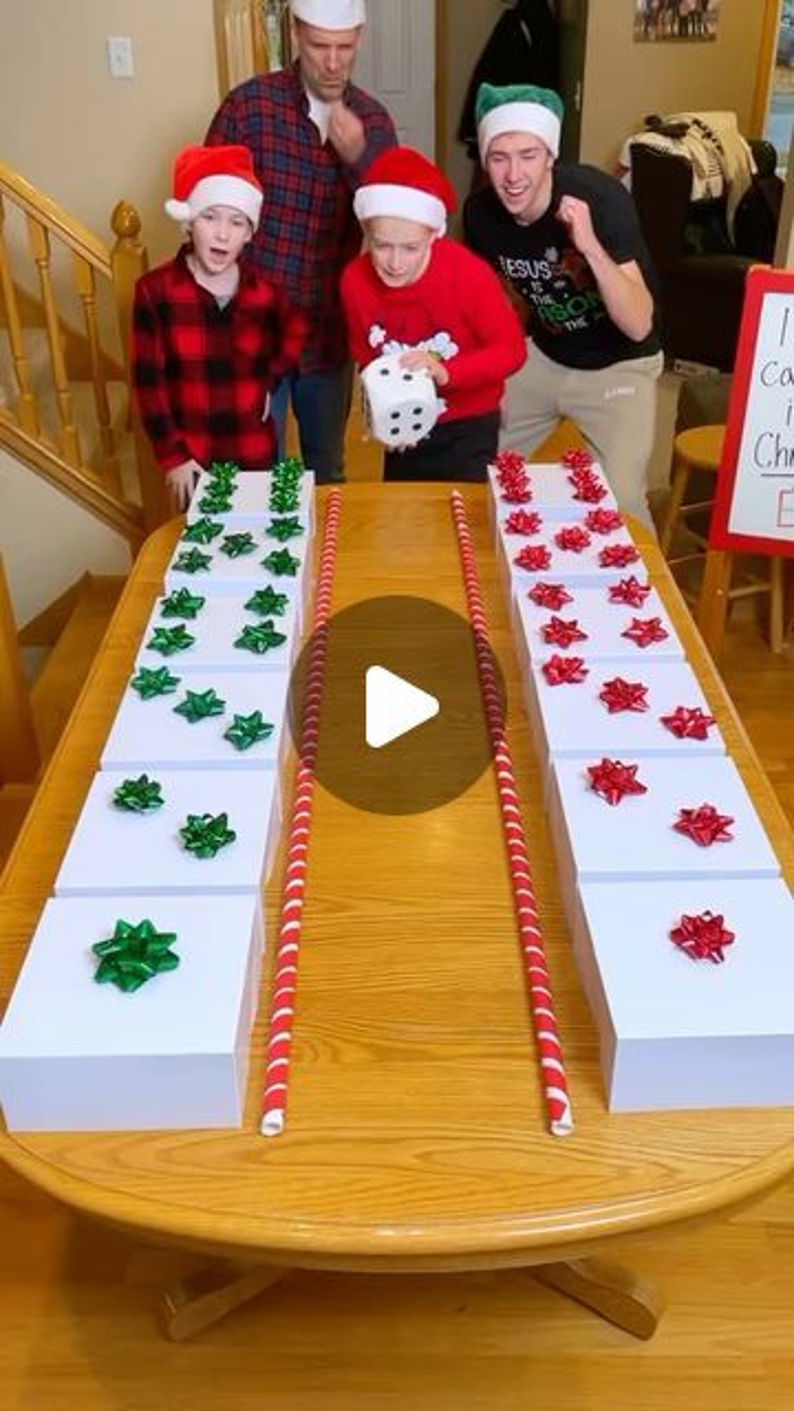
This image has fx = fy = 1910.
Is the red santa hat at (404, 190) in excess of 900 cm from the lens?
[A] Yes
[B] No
[B]
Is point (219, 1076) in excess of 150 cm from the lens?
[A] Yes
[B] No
[A]
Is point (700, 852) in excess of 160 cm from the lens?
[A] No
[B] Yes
[B]
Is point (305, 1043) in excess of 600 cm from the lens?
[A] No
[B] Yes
[A]
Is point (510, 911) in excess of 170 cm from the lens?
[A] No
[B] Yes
[B]
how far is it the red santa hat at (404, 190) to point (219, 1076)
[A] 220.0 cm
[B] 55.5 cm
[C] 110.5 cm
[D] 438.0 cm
[A]
